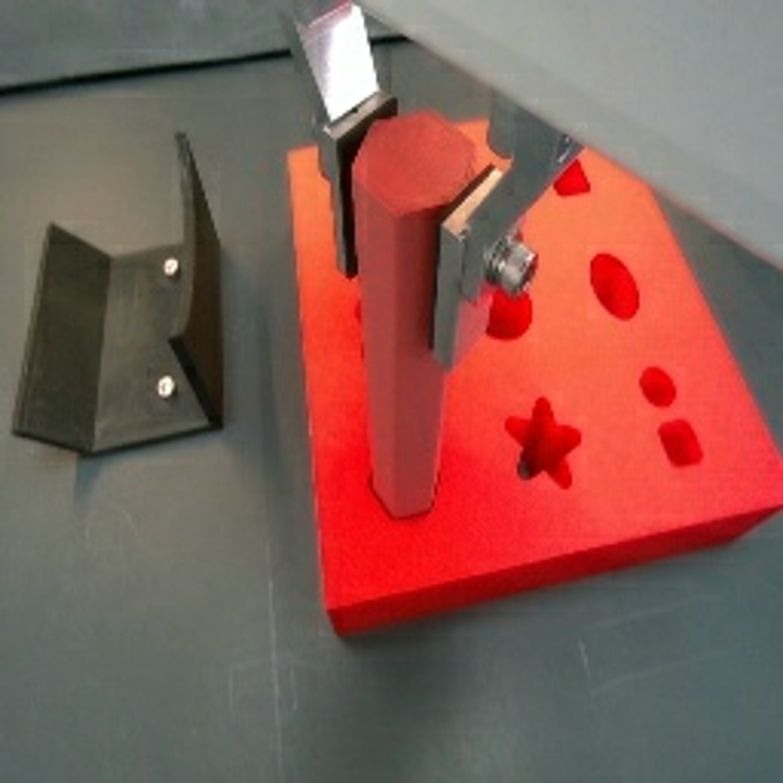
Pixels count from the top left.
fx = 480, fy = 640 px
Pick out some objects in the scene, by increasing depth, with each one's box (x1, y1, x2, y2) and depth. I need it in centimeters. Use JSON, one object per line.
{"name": "red block with holes", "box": [291, 150, 783, 633], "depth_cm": 24.0}
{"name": "black plastic bracket", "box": [12, 135, 223, 453], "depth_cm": 31.0}

